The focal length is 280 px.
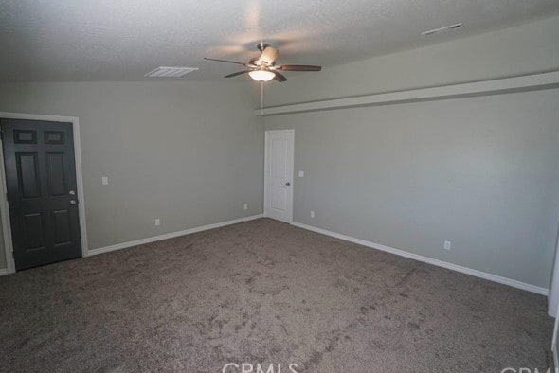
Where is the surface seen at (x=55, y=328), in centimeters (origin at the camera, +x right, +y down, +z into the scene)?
(-209, 133, 255)

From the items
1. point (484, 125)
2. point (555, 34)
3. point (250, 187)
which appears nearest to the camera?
point (555, 34)

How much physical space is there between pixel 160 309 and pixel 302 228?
3.45m

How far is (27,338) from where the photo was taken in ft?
7.93

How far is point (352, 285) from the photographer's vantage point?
349 centimetres

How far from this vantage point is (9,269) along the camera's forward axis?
11.8ft

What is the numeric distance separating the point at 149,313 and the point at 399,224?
371cm

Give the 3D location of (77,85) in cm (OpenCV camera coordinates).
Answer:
(-291, -145, 391)

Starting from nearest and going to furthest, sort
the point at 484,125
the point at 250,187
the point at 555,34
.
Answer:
the point at 555,34
the point at 484,125
the point at 250,187

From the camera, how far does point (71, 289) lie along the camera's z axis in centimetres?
326

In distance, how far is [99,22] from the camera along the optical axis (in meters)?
1.95

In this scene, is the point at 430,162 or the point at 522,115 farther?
the point at 430,162

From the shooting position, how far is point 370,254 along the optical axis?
14.8 ft

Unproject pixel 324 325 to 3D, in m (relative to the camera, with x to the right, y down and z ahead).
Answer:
(0.43, 1.34, 2.70)

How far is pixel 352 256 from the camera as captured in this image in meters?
4.42

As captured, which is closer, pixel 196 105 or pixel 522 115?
pixel 522 115

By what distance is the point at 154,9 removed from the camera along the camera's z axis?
190 centimetres

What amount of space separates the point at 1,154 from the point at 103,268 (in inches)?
75.8

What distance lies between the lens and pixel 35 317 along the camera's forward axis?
107 inches

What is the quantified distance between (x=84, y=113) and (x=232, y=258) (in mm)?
3075

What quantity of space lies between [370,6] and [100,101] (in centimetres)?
392

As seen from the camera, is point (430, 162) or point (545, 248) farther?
point (430, 162)

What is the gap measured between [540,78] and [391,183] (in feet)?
6.91
